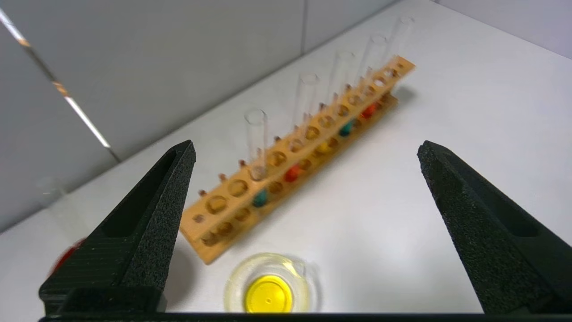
**I need to know: is the spot at (153, 112) nearer the camera than the spot at (74, 92) is?**
No

**90 cm: is the spot at (419, 53) farther than that from the camera?**
No

**Where along the depth axis is the spot at (128, 40), counting from the camera? Reply in plain English.**
It's roughly 34.6 cm from the lens.

**Does the camera see the spot at (93, 35) from a shorter distance than the spot at (443, 235)?**
Yes

